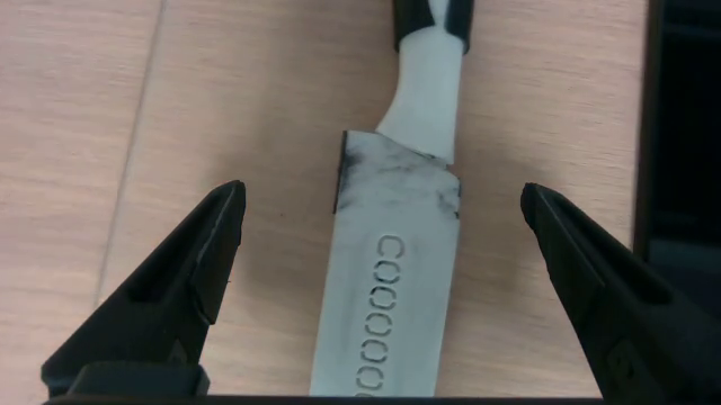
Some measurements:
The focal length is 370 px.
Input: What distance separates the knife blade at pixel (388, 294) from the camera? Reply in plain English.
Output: The camera is 12.4 centimeters from the knife blade at pixel (388, 294).
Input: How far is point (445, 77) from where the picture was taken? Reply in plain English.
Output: About 13.7 centimeters.
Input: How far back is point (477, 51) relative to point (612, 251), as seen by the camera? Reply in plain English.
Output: It's 6.2 centimeters deeper.
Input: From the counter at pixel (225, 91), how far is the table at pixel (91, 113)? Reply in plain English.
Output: 5.9 centimeters
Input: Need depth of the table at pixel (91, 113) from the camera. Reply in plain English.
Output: Depth: 15.9 centimeters.
